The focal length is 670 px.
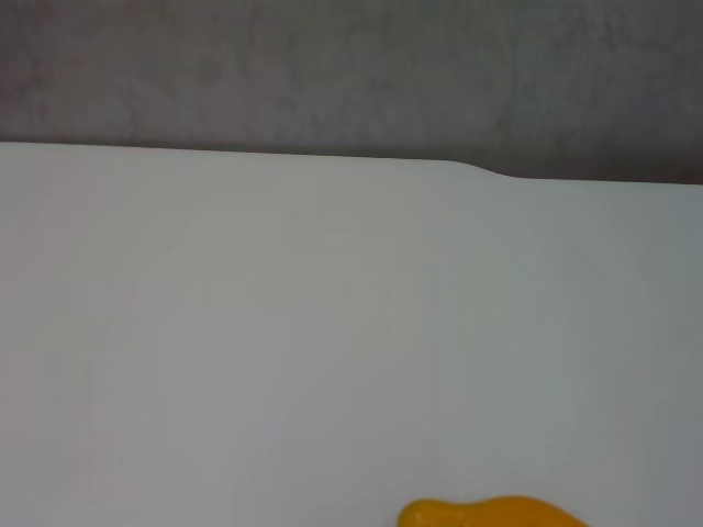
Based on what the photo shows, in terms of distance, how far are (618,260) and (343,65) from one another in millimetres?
239

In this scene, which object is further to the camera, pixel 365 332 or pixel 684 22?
pixel 684 22

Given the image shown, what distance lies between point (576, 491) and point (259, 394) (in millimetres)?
154

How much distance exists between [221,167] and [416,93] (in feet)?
0.53

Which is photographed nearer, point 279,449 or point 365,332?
point 279,449

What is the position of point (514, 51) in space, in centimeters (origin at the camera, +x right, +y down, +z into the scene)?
(12.5, -15.8, 49.4)

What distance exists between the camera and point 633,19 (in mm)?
481

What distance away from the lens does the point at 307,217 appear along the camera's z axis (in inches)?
18.43

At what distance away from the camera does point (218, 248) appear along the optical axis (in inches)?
17.11

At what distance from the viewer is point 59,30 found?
0.48 meters

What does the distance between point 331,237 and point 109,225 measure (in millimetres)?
148

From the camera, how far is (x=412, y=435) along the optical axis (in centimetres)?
32.0

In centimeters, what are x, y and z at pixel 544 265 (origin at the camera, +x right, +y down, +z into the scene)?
(13.0, -0.1, 43.8)

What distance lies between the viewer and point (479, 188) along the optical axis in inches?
20.19

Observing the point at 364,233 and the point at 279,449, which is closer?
the point at 279,449

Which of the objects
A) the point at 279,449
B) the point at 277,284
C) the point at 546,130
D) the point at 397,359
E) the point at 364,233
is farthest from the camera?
the point at 546,130

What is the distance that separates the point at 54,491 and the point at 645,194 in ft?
1.47

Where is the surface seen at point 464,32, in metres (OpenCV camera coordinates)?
(0.086, -0.169, 0.485)

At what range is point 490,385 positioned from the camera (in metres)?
0.35

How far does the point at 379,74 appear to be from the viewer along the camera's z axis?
0.50m

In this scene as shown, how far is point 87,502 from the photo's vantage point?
11.16 inches

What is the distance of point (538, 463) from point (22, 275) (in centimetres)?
30.9

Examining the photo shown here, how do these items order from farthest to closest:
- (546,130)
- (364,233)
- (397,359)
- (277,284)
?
(546,130)
(364,233)
(277,284)
(397,359)
